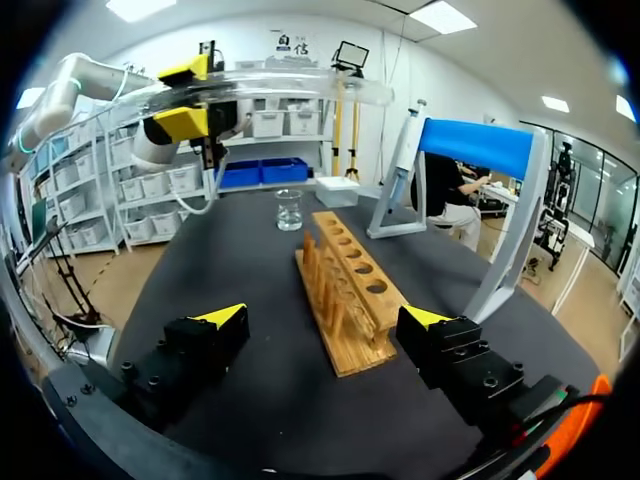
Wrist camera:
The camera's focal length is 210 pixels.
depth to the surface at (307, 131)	173 cm
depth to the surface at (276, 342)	22 cm
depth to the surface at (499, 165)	19 cm
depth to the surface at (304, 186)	228 cm
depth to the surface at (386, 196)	42 cm
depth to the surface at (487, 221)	261 cm
